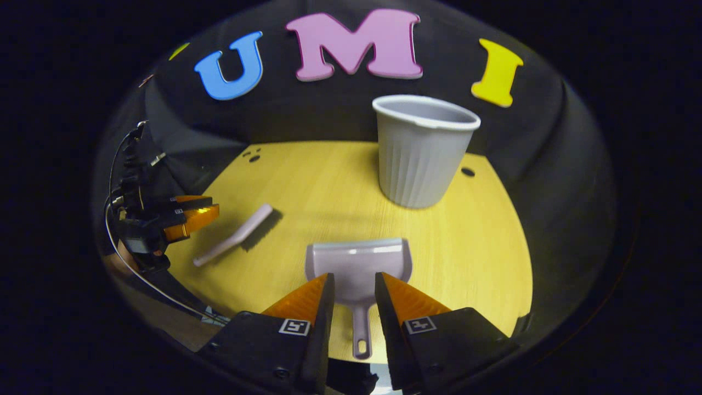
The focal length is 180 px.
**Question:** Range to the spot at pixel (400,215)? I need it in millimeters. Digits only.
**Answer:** 444

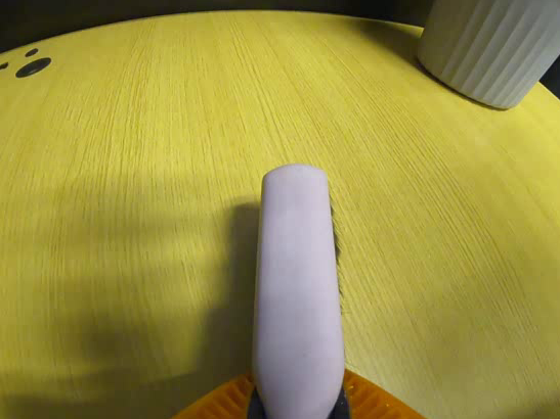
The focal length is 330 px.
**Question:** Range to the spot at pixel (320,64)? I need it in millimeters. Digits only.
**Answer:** 345

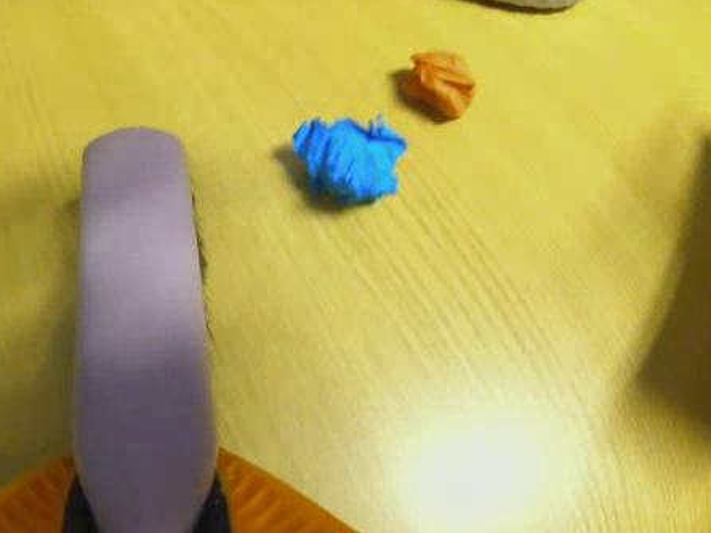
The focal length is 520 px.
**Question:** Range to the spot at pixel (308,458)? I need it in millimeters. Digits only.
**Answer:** 160

